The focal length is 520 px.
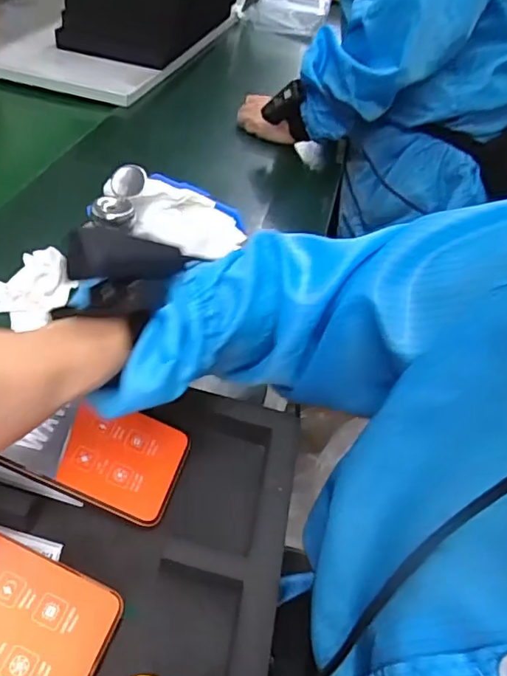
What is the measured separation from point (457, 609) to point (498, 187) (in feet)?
2.685

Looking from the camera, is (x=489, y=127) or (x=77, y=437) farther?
(x=489, y=127)

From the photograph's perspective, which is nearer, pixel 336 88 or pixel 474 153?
pixel 336 88

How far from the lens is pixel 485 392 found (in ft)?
0.883

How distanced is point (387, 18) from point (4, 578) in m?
0.726

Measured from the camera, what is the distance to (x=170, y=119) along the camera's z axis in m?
0.937

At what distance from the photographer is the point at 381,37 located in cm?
70.1

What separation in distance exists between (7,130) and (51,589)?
938 millimetres

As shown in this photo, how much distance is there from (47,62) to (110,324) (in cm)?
85.5

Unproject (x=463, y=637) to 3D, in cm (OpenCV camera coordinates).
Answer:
(8.6, 12.6, 21.5)

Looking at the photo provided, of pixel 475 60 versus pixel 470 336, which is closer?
pixel 470 336

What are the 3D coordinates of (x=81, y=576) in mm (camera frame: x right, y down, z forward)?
(-98, 136, 275)

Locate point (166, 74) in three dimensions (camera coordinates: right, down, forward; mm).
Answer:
(-163, -461, 976)

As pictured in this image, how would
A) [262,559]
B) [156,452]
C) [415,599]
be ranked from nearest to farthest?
[415,599]
[262,559]
[156,452]

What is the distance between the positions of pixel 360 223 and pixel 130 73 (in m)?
0.500

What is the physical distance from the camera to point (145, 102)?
919 millimetres

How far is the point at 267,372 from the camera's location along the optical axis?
0.373 metres

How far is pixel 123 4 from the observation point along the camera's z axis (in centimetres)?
97.0

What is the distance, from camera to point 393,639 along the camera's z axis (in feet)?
0.787

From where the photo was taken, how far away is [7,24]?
3.606ft

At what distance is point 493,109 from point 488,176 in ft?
0.410

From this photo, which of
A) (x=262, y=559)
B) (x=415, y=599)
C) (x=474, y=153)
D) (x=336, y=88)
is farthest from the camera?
(x=474, y=153)

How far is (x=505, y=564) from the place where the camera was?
222mm
